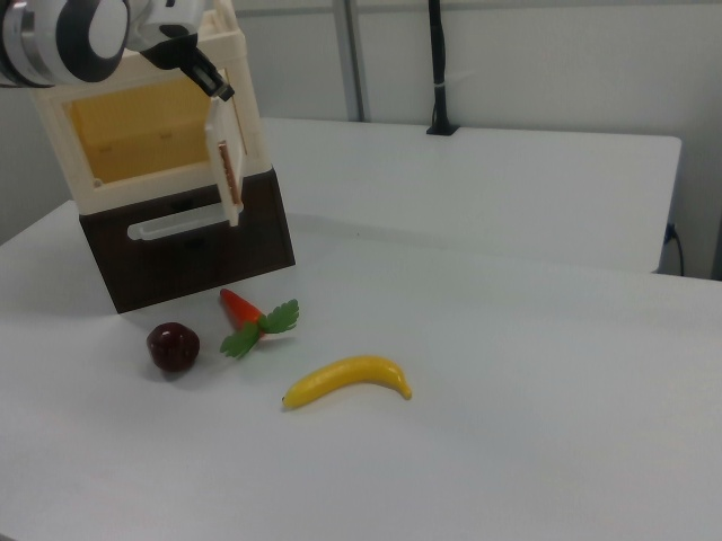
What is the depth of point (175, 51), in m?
0.861
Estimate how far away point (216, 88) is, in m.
0.912
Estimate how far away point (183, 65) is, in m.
0.885
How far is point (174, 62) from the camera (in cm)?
87.5
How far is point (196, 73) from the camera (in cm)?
90.4
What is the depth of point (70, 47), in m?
0.698
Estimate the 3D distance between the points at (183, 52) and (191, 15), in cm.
8.3
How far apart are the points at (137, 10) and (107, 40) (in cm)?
8.2
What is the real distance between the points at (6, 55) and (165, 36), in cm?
17.7
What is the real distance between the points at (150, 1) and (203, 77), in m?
0.131
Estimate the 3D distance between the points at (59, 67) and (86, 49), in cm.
3.5
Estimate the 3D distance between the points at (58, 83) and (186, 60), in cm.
18.2
